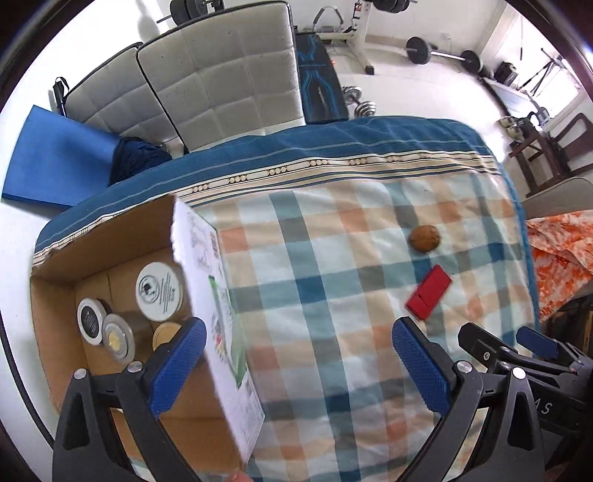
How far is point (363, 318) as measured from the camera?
236mm

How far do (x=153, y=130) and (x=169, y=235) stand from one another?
0.652 m

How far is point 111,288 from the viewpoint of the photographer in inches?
10.35

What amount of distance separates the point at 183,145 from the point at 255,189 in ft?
1.991

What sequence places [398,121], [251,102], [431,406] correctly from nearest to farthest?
[431,406]
[398,121]
[251,102]

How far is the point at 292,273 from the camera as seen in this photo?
0.250 meters

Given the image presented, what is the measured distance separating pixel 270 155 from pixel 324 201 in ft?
0.312

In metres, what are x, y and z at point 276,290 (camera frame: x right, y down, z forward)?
(-0.024, 0.048, 0.247)

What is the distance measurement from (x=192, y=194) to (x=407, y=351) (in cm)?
29.5

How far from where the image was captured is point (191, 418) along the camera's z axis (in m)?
0.216

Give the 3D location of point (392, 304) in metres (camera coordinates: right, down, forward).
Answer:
(0.109, 0.065, 0.236)

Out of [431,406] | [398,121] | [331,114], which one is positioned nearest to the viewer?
[431,406]

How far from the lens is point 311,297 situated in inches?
9.62

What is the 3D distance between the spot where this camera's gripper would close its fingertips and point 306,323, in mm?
119

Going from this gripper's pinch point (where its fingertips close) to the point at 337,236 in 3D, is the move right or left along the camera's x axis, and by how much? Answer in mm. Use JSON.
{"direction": "right", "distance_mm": 45}

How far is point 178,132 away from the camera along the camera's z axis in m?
0.566

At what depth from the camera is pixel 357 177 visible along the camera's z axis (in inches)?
10.22

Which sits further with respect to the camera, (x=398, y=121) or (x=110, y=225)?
(x=398, y=121)

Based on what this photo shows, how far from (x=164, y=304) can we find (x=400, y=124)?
395mm

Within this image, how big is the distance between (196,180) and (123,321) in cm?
21.2

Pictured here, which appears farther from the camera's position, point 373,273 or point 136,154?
point 136,154

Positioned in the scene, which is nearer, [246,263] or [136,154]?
[246,263]

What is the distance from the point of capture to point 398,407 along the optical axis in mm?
208

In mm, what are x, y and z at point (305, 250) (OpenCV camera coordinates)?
(9, 3, 254)

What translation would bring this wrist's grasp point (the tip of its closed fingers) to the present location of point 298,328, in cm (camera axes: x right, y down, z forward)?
(0.1, 5.5, 10.7)

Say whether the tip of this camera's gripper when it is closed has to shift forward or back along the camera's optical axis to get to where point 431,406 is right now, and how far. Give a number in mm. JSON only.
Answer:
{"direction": "back", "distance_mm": 70}

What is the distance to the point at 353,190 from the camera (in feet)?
0.847
